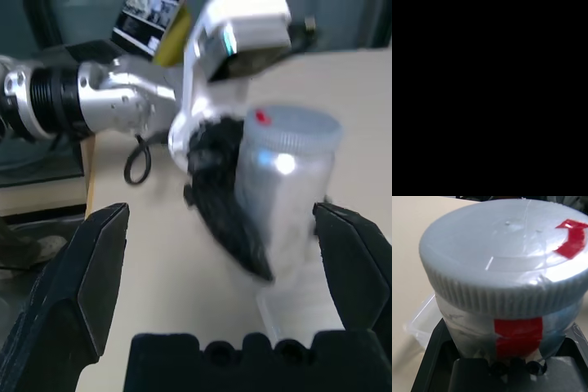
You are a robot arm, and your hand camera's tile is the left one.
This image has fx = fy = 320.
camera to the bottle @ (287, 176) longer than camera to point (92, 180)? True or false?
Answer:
false
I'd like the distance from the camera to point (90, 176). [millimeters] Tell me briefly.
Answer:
From where the picture was taken, point (90, 176) is about 407 mm away.
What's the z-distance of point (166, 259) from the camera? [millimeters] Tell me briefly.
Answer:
The camera is separated from point (166, 259) by 300 mm.
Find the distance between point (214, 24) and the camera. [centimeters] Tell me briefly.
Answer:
From the lens, point (214, 24) is about 17.6 cm away.
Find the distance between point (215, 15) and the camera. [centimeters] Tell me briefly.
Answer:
The distance from the camera to point (215, 15) is 17.4 cm.
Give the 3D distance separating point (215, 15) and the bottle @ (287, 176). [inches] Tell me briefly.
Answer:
Taking depth into account, point (215, 15) and the bottle @ (287, 176) are 3.8 in apart.
